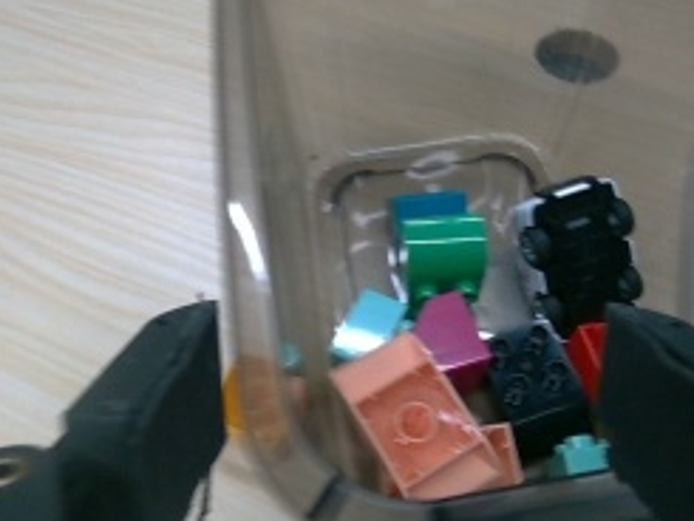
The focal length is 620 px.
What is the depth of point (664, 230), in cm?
29.6
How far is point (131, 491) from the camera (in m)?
0.07
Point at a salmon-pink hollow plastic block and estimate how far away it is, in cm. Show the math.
Position in the image: (420, 428)
Opposite edges: (376, 448), (459, 399)
Size in the image = √((459 − 376)² + (448 − 399)²) = 96 px
True size ≈ 3.3 cm
Depth = focal length × true size ÷ size in the image = 620 × 3.3 ÷ 96 = 21.3 cm
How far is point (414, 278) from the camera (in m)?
0.25
